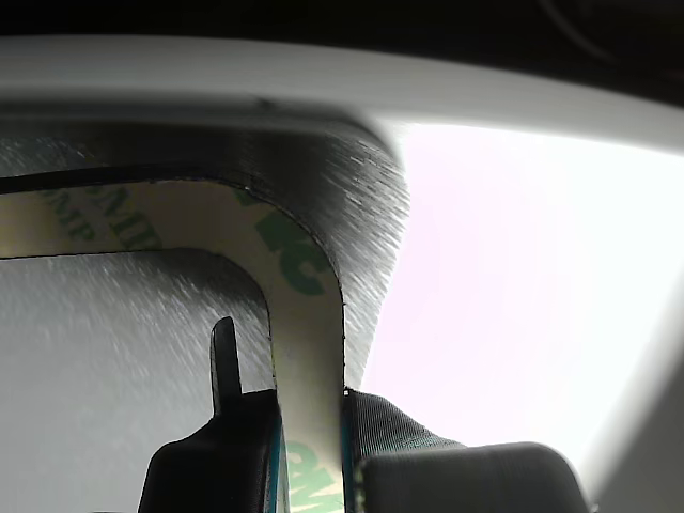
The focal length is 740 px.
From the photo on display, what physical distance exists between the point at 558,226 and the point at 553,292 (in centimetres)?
1.7

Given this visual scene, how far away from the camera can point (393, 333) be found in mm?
153

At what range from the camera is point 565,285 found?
0.152 metres

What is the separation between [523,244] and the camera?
0.144 m

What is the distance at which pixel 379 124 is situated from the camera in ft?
0.413

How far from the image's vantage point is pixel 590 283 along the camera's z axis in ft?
0.499

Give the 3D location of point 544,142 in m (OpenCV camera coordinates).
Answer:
(0.035, -0.024, 0.131)

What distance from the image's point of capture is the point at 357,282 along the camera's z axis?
0.470ft

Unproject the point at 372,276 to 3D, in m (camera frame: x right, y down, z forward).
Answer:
(0.003, 0.001, 0.143)

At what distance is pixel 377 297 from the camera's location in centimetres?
14.6

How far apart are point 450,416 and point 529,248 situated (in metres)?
0.049

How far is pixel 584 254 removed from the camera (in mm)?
147

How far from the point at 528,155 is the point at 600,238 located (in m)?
0.027

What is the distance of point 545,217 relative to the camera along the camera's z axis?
0.140 metres

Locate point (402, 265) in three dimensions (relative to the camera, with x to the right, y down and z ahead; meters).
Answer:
(0.009, -0.002, 0.143)
